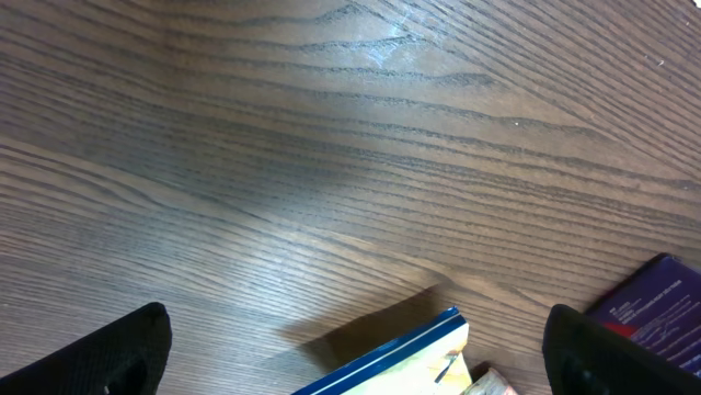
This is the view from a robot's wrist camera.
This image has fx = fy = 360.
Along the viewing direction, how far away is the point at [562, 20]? The camera is 18.9 cm from the point at [562, 20].
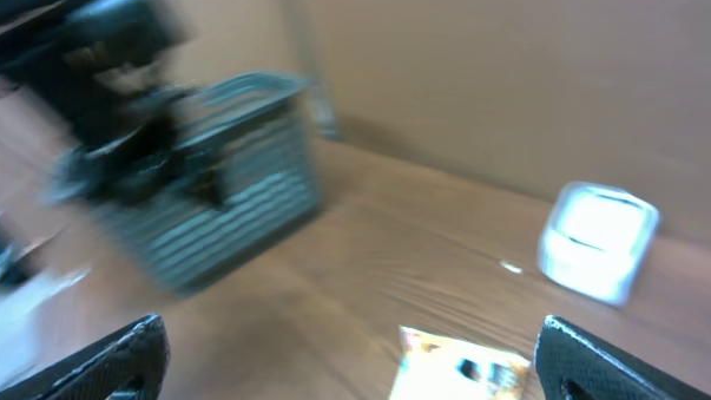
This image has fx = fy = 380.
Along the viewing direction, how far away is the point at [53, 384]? The camera is 6.1 cm from the point at [53, 384].
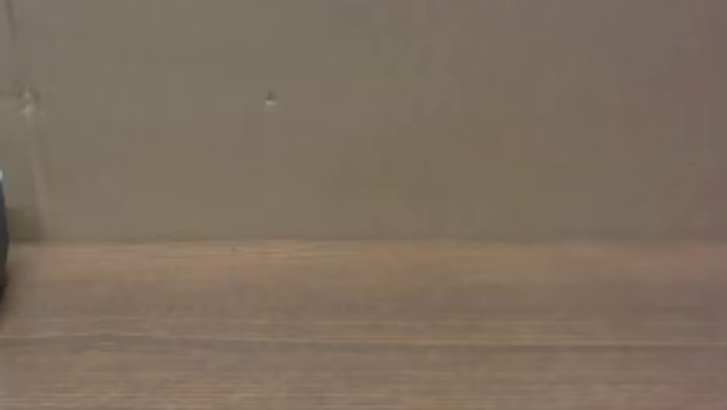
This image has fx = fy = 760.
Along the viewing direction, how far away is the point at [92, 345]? The camera is 46.2 cm from the point at [92, 345].
